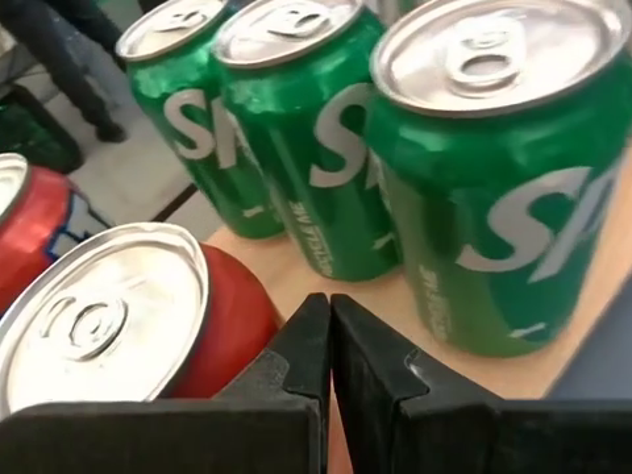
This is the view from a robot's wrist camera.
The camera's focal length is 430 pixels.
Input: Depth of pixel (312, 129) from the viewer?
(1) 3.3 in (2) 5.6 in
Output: (2)
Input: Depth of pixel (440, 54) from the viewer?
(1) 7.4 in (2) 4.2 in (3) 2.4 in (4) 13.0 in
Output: (2)
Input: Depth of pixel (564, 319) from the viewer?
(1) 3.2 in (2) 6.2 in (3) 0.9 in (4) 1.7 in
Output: (2)
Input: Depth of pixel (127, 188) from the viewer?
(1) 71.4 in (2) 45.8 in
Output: (1)
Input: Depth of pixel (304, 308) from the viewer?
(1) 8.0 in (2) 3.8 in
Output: (2)
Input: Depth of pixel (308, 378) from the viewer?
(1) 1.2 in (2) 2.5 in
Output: (2)
